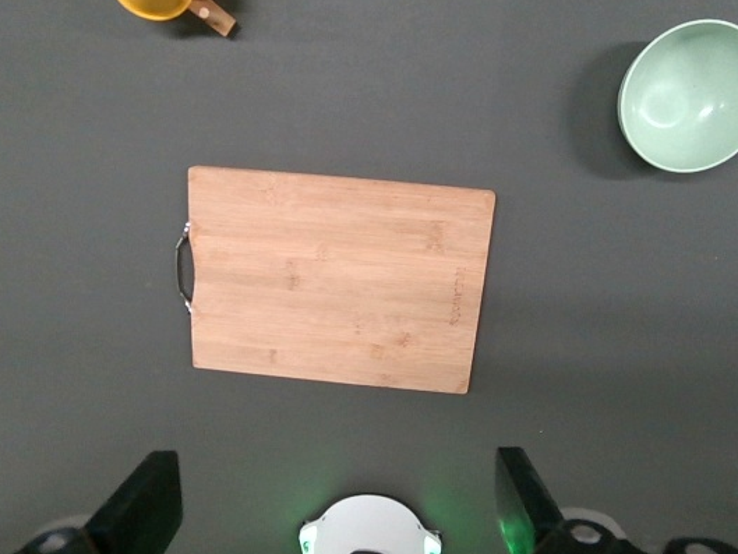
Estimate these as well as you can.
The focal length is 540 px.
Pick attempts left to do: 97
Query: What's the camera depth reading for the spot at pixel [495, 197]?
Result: 58.1 cm.
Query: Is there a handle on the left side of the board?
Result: Yes, there is a handle on its left side.
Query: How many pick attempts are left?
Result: There are 97 pick attempts left.
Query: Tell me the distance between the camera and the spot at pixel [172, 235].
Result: 61.4 cm.
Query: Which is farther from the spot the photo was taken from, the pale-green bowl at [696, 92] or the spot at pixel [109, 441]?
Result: The spot at pixel [109, 441].
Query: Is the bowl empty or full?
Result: Empty
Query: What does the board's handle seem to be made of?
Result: It seems to be made of metal.
